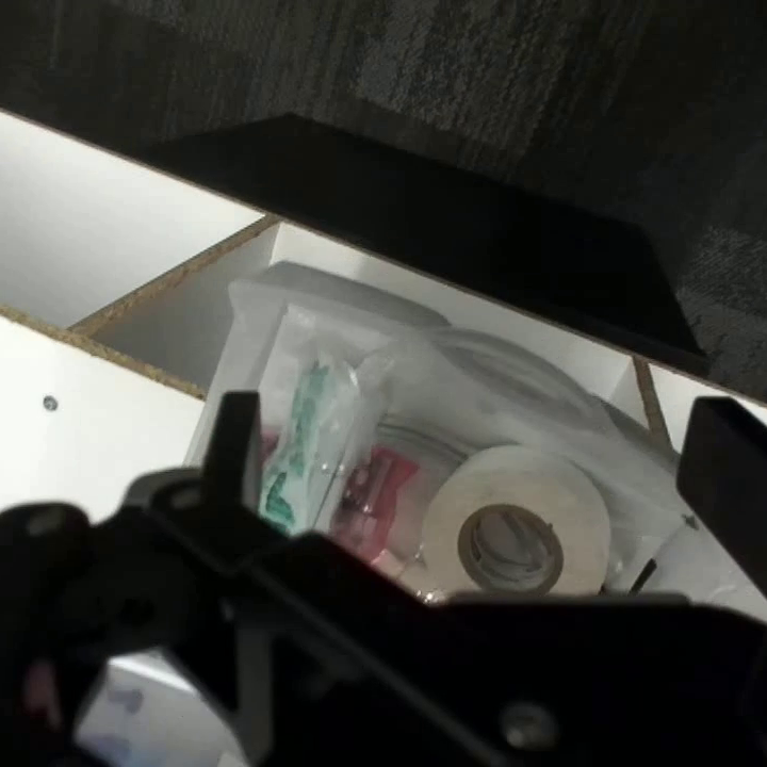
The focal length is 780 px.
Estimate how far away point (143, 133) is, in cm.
116.1
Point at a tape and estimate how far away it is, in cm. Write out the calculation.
Pixel: (542, 500)
Edges: (422, 522), (610, 519)
Apparent size = sqrt((610 - 422)^2 + (522 - 519)^2) = 188 px
Physical size ≈ 4.9 cm
Depth = focal length * physical size / apparent size = 780 * 4.9 / 188 = 20.3 cm
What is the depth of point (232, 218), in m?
0.633
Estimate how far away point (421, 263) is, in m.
0.621
